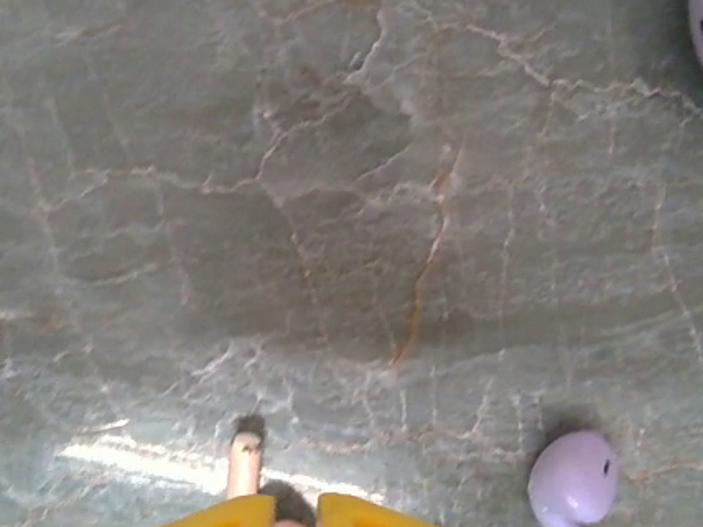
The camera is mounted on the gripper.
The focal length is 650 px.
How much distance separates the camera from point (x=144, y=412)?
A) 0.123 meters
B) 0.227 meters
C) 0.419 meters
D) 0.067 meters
A

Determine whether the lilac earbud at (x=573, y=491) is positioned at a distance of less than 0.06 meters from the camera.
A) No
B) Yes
A

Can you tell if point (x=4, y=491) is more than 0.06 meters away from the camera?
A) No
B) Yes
B

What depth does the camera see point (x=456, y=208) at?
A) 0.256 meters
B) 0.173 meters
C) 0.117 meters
C

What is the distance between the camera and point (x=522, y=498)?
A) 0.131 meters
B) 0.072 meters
A

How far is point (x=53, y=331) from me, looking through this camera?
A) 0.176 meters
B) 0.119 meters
B

